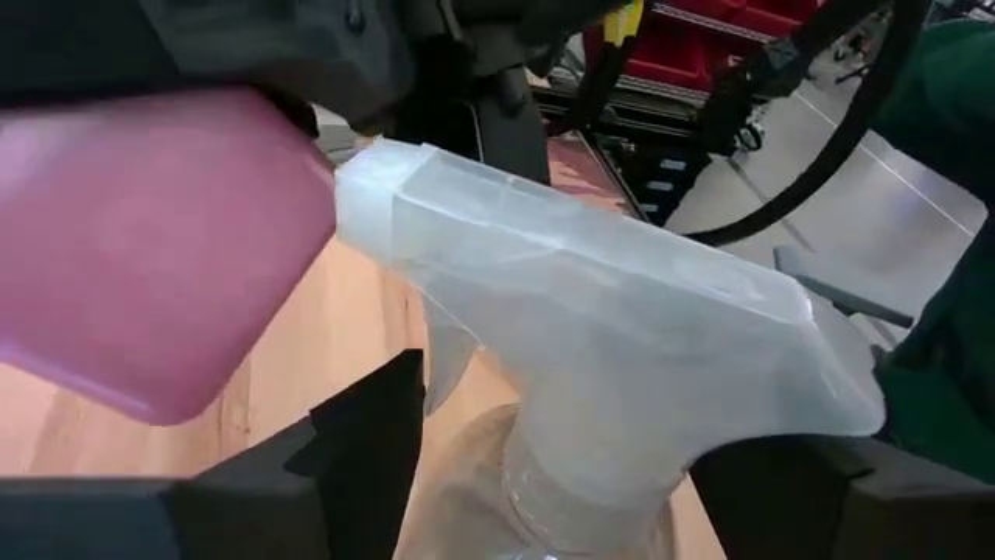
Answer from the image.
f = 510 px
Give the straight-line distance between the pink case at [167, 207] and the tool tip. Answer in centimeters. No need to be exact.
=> 9 cm.
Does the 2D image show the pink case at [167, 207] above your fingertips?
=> Yes.
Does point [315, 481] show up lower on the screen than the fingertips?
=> Yes.
